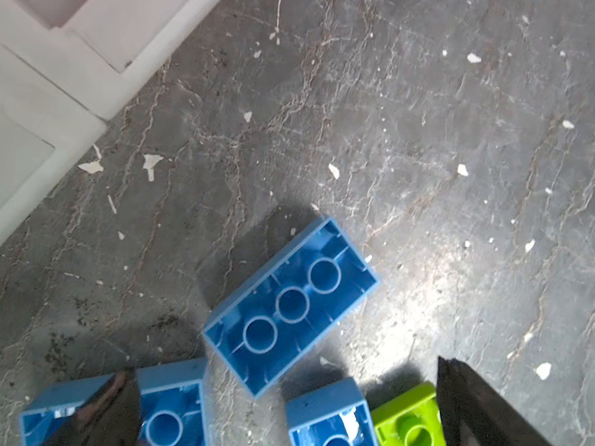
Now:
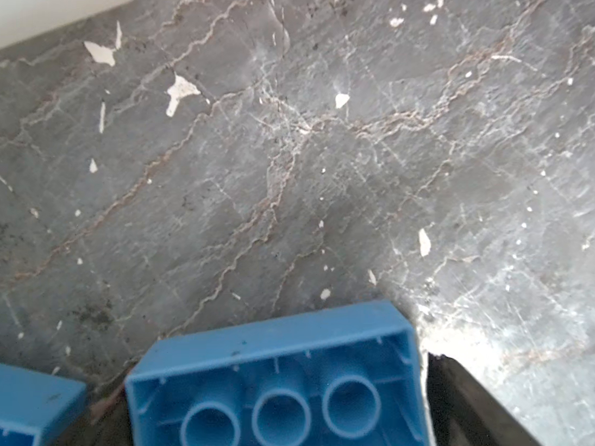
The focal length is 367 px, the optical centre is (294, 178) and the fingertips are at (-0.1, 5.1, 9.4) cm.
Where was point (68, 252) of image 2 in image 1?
[131, 293]
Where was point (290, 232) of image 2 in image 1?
[256, 207]
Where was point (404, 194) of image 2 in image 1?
[310, 150]
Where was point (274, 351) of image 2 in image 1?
[271, 271]
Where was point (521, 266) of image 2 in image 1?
[394, 153]
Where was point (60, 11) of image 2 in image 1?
[71, 158]
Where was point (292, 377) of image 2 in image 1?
[291, 278]
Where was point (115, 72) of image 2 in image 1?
[106, 173]
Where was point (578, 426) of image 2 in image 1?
[466, 223]
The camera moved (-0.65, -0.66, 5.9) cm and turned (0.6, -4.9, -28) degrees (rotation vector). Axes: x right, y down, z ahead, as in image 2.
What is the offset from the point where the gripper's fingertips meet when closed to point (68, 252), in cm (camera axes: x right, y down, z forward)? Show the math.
In image 1: (131, 293)
Lens distortion: small, but non-square pixels can throw off triangulation
Estimated depth: about 10.3 cm
Right of the camera: about -6.4 cm
Down from the camera: about 1.9 cm
From the fingertips = (right, down, depth) - fingertips = (-6.4, 1.9, 10.3) - (-0.1, 5.1, 9.4) = (-6.3, -3.2, 0.9) cm
If I closed now, would that point be between the fingertips? no
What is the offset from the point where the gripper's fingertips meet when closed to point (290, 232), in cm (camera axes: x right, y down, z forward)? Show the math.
In image 1: (256, 207)
Lens distortion: small
With the camera's turn undone = (256, 207) rotated by (-0.6, 4.9, 28) degrees = (276, 197)
Shift in y = 197 - 232 = -35 px
Pixels from centre = 197 - 178 = 19 px
Depth = (focal length * move down - pixels from centre * move ahead) / shift = (367 * (-0.66) - 19 * 5.9) / (-35) = (-242.22 - 112.1) / (-35) = -354.32 / (-35) = 10.1 cm
Right of the camera = (x - centre x) * depth / focal length = (290 - 294) * 10.1 / 367 = -0.1 cm
Down from the camera = (y - centre y) * depth / focal length = (232 - 178) * 10.1 / 367 = 1.5 cm
From the fingertips = (right, down, depth) - fingertips = (-0.1, 1.5, 10.1) - (-0.1, 5.1, 9.4) = (0.0, -3.6, 0.7) cm
If I closed now, would that point be between the fingertips? no
